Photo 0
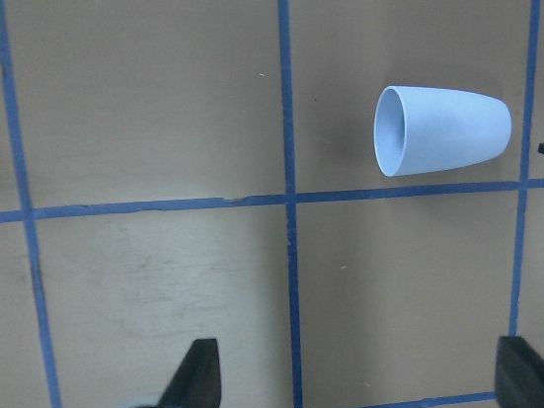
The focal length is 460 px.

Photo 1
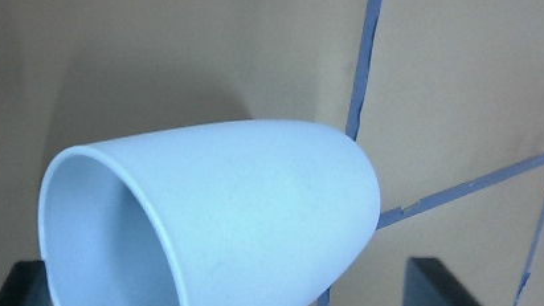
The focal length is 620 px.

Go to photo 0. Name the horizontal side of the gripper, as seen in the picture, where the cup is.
right

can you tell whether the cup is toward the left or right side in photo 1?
left

